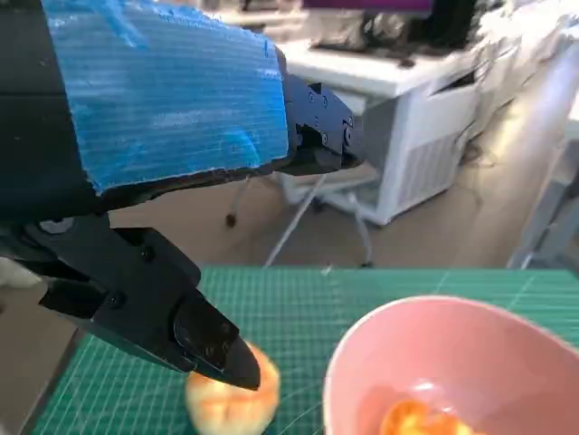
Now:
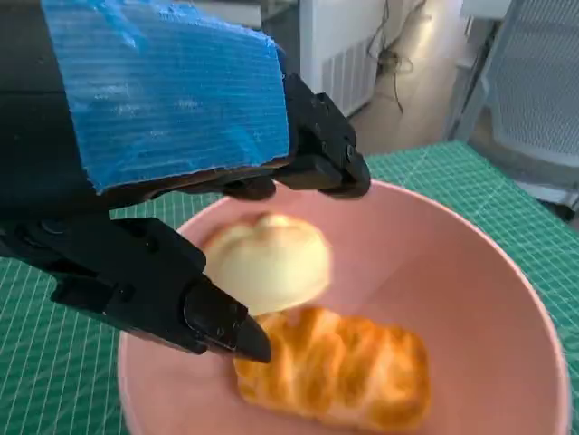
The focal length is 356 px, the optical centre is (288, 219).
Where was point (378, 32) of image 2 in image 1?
[467, 128]
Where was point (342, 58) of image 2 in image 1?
[429, 148]
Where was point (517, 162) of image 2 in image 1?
out of view
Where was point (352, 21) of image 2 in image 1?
[444, 116]
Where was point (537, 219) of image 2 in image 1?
out of view
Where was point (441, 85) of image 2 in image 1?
[524, 185]
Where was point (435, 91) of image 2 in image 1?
[517, 189]
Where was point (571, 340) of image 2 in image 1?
out of view
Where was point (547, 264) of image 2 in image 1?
out of view
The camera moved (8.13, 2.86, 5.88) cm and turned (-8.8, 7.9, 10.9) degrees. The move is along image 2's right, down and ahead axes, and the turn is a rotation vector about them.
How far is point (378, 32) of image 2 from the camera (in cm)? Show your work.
Match in image 1: (467, 128)
Lens distortion: small
Corrected for the turn = (467, 128) rotated by (8.8, -7.9, -10.9) degrees = (393, 46)
Disparity in x = 393 - 378 = 15 px
Pixels from centre = 393 - 288 = 105 px
Depth = (focal length × move right - pixels from centre × move ahead) / disparity = (356 × 8.13 - 105 × 5.88) / 15 = (2894.28 - 617.4) / 15 = 2276.88 / 15 = 151.8 cm
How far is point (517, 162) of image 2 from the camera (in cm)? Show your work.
Match in image 1: out of view, so can't triangulate
Estimated depth ≈ 99.7 cm
